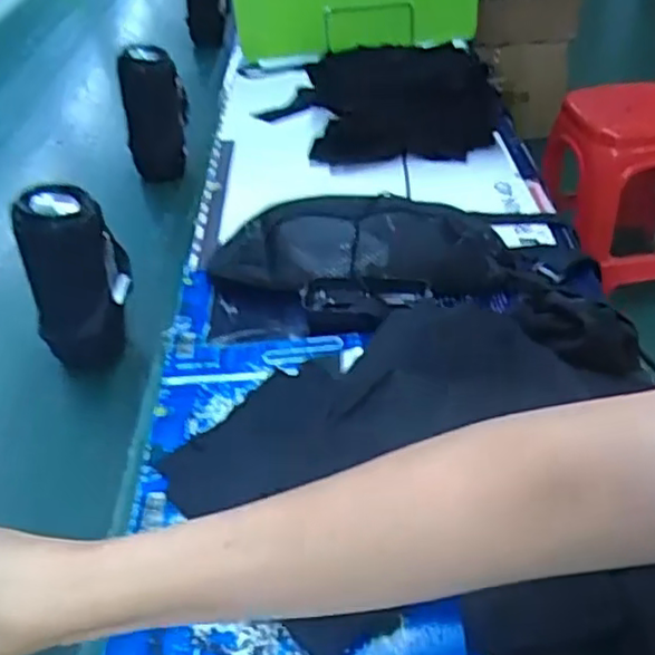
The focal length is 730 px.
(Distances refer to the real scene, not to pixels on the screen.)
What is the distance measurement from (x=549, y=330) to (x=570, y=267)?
0.399 ft

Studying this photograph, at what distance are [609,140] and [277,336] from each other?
3.971 feet

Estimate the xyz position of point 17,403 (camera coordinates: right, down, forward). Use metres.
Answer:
(-0.245, 0.061, 0.611)

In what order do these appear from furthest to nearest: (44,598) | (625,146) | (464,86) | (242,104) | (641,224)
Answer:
1. (641,224)
2. (625,146)
3. (242,104)
4. (464,86)
5. (44,598)

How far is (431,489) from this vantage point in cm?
33.2

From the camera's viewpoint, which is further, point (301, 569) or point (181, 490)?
point (181, 490)

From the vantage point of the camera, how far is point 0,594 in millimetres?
315

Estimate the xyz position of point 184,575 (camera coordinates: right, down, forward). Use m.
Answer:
(-0.061, 0.107, 0.321)

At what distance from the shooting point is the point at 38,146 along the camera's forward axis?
103.1cm

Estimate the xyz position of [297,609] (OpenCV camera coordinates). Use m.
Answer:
(-0.013, 0.130, 0.339)

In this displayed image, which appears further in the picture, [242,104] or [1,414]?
[242,104]

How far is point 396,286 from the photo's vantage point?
0.652m

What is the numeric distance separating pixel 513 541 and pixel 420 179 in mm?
591

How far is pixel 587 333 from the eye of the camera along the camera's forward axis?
0.558 metres

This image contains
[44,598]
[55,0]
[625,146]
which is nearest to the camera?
[44,598]

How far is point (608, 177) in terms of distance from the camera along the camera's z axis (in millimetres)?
1556

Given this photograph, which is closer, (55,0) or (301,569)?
(301,569)

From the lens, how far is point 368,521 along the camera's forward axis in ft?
1.076

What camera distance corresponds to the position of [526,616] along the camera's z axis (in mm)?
398

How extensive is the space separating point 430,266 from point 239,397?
208mm

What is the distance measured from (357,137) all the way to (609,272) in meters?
0.952

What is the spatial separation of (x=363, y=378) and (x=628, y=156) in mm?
1270

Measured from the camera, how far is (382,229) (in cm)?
66.5
